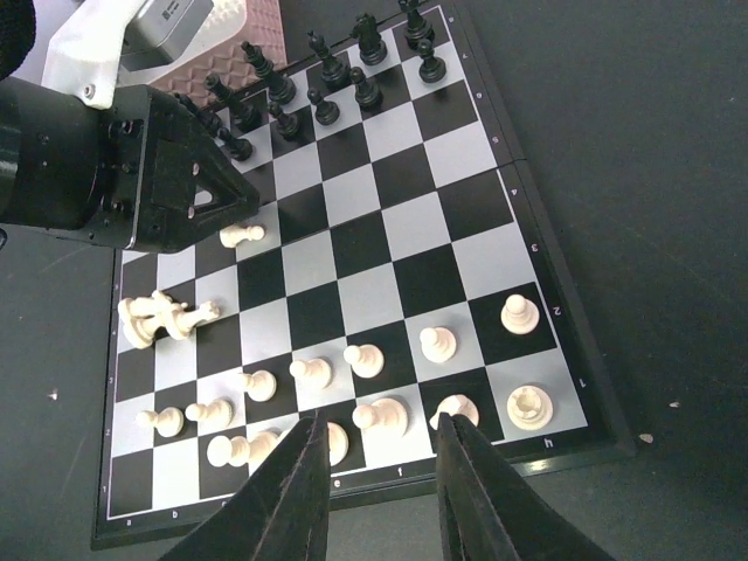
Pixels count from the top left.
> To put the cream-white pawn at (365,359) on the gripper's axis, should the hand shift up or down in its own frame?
down
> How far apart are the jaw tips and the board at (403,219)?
16.1 cm
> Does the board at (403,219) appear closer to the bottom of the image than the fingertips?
no
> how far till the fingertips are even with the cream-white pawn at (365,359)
10.2 cm
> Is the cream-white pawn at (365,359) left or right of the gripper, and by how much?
left: 0.7 cm
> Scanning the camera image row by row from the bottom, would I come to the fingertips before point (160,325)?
yes
